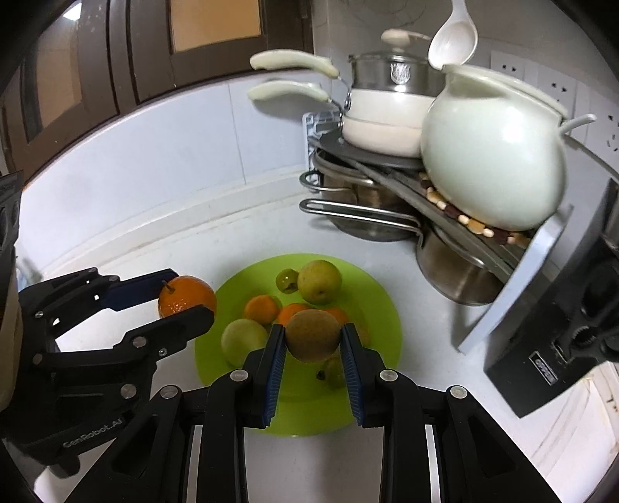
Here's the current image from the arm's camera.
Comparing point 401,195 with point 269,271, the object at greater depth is point 269,271.
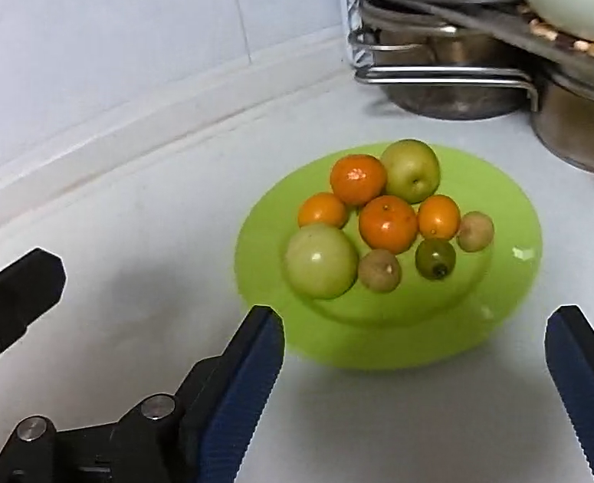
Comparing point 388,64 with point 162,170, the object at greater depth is point 162,170.
